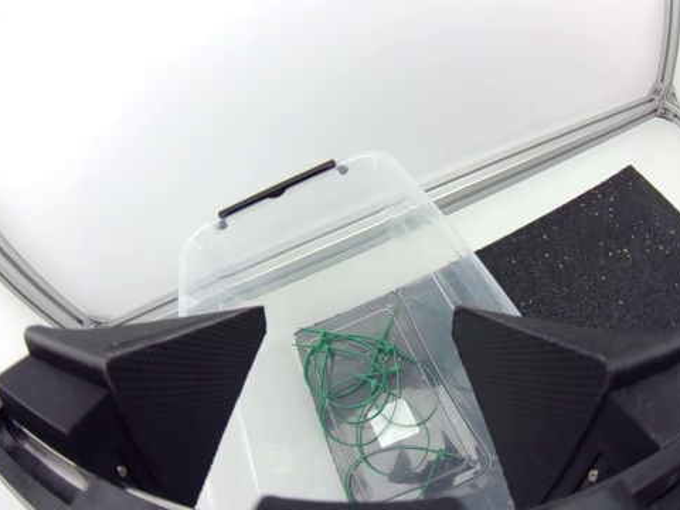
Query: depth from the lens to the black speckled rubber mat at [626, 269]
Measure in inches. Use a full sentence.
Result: The black speckled rubber mat at [626, 269] sits 11.1 in from the camera.
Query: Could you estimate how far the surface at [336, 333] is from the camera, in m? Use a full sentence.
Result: From the lens, the surface at [336, 333] is about 0.350 m away.
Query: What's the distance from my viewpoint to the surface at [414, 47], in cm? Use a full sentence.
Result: From the viewpoint of this photo, the surface at [414, 47] is 29.6 cm away.
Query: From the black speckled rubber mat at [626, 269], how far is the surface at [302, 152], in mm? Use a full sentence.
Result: The distance of the black speckled rubber mat at [626, 269] from the surface at [302, 152] is about 434 mm.
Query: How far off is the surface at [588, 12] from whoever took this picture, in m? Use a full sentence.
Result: Seen from the camera, the surface at [588, 12] lies at a depth of 0.273 m.
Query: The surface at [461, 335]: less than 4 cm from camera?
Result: no
